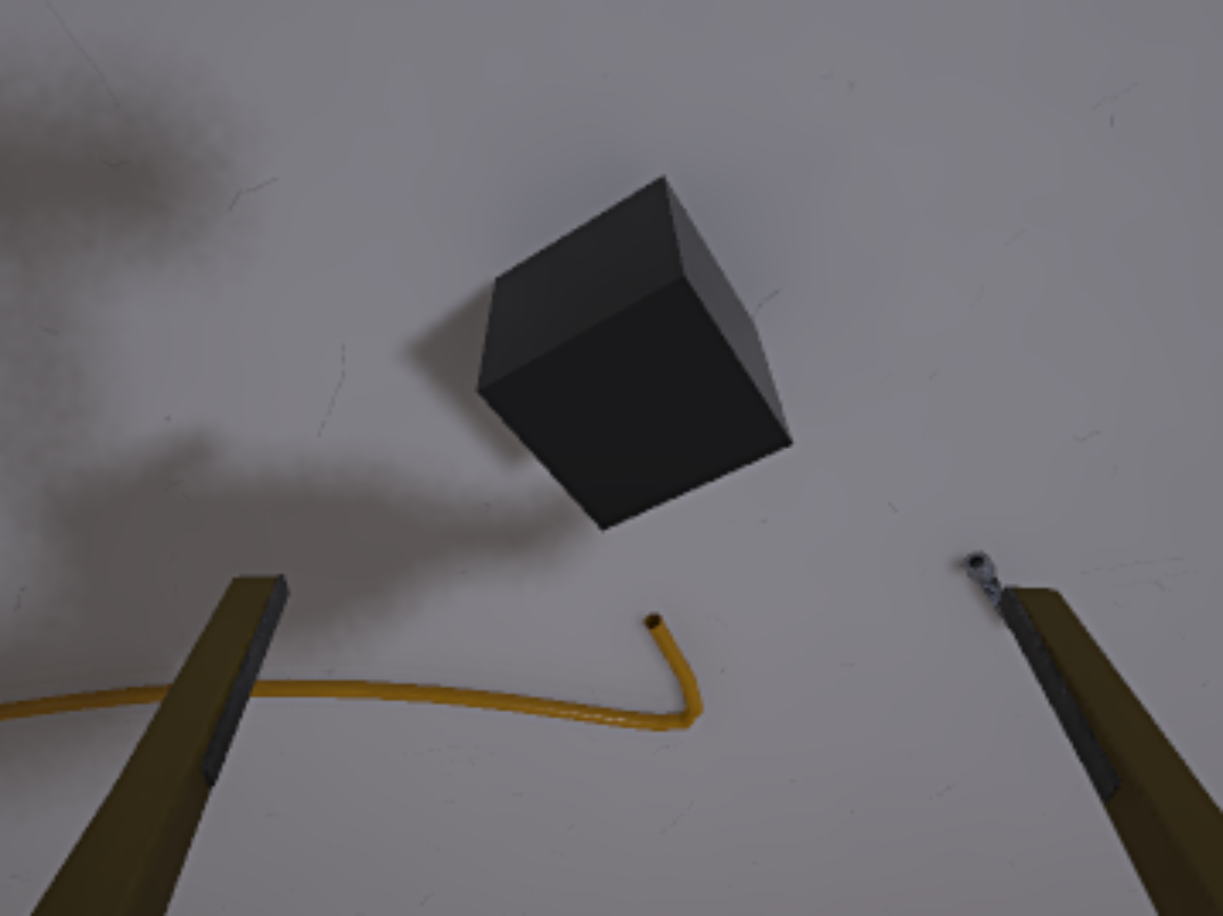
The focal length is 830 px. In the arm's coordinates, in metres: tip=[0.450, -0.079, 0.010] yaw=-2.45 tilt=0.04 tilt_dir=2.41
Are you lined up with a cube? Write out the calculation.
Cube: at (630, 360)
Going straight down, the gripper lands at: (630, 426)
Offset right in the picture ≈ -0.001 m
Offset up in the picture ≈ 0.015 m
Picture right, in the arm's axes = (cos(yaw), sin(yaw)) = (cos(-2.45), sin(-2.45)) = (-0.770, -0.638)
Picture up, in the arm's axes = (-sin(yaw), cos(yaw)) = (0.638, -0.770)
Move = offset right · picture right + offset up · picture up = -0.001 · (-0.770, -0.638) + 0.015 · (0.638, -0.770) = (0.010, -0.011) m
New position = tip + move = (0.450, -0.079) + (0.010, -0.011) = (0.460, -0.090) m
Distance to move = √(0.010² + (-0.011)²) = 0.015 m
Lined up (within 0.02 m)? 0.015 < 0.02, so yes
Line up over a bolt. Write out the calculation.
Bolt: at (982, 572)
Going straight down, the gripper lands at: (630, 426)
Offset right in the picture ≈ 0.103 m
Offset up in the picture ≈ -0.079 m
Picture right, in the arm's axes = (cos(yaw), sin(yaw)) = (cos(-2.45), sin(-2.45)) = (-0.770, -0.638)
Picture up, in the arm's axes = (-sin(yaw), cos(yaw)) = (0.638, -0.770)
Move = offset right · picture right + offset up · picture up = 0.103 · (-0.770, -0.638) + (-0.079) · (0.638, -0.770) = (-0.130, -0.005) m
New position = tip + move = (0.450, -0.079) + (-0.130, -0.005) = (0.320, -0.084) m
Distance to move = √((-0.130)² + (-0.005)²) = 0.130 m
Already lined up (within 0.02 m)? 0.130 ≥ 0.02, so no
